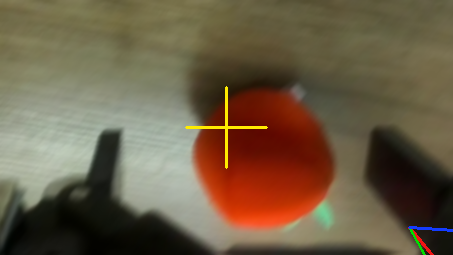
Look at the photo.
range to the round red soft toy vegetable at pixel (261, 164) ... 14.8 centimetres
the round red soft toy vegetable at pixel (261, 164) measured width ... 4.8 centimetres
